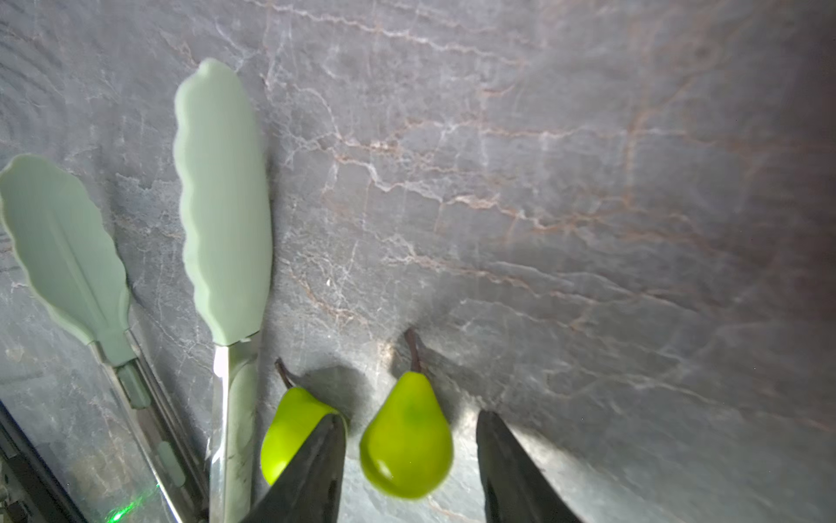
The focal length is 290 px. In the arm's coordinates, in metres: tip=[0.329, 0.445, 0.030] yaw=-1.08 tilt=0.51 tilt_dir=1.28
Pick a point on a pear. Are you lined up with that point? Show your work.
Pear: pixel (407, 438)
Going straight down, the gripper lands at: (412, 428)
Gap right in the image ≈ 0.000 m
Gap up in the image ≈ 0.001 m
Image right, in the arm's axes = (cos(yaw), sin(yaw)) = (cos(-1.08), sin(-1.08)) = (0.471, -0.882)
Image up, in the arm's axes = (-sin(yaw), cos(yaw)) = (0.882, 0.471)
Move = gap right * image right + gap up * image up = 0.000 * (0.471, -0.882) + 0.001 * (0.882, 0.471) = (0.001, 0.000) m
New position = tip + move = (0.329, 0.445) + (0.001, 0.000) = (0.330, 0.445) m
Distance to move = sqrt(0.001^2 + 0.000^2) = 0.001 m
Lined up (within 0.02 m)? 0.001 < 0.02, so yes
